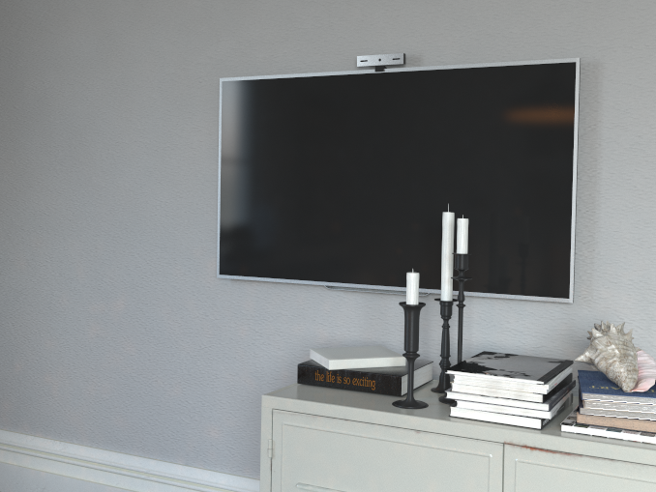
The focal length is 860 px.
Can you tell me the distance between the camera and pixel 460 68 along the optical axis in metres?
2.25

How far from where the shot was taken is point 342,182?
2.41 meters

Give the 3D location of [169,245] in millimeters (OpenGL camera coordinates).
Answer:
(-507, 3, -2745)

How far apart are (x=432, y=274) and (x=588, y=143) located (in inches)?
20.7

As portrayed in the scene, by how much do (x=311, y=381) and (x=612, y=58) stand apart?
1.09 metres

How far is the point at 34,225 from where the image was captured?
3.01 meters

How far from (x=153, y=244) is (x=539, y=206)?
4.13 feet

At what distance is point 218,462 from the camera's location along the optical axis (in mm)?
2694

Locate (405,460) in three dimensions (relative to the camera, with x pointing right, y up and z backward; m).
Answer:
(0.17, -0.46, -1.84)

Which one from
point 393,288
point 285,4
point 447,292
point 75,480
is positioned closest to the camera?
point 447,292

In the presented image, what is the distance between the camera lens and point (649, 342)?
2103 mm

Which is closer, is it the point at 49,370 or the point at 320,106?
the point at 320,106

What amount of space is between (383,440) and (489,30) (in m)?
1.10

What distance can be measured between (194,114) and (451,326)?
3.41 ft

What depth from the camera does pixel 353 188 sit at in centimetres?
240

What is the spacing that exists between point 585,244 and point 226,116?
111 cm

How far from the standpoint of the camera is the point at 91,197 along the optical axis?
2883 millimetres

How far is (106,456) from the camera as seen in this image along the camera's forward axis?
288cm

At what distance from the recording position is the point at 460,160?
2.26 meters

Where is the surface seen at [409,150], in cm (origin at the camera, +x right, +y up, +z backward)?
(22, 26, -232)

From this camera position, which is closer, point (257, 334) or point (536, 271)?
point (536, 271)

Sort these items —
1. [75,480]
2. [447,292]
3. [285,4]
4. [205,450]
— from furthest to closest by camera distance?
1. [75,480]
2. [205,450]
3. [285,4]
4. [447,292]
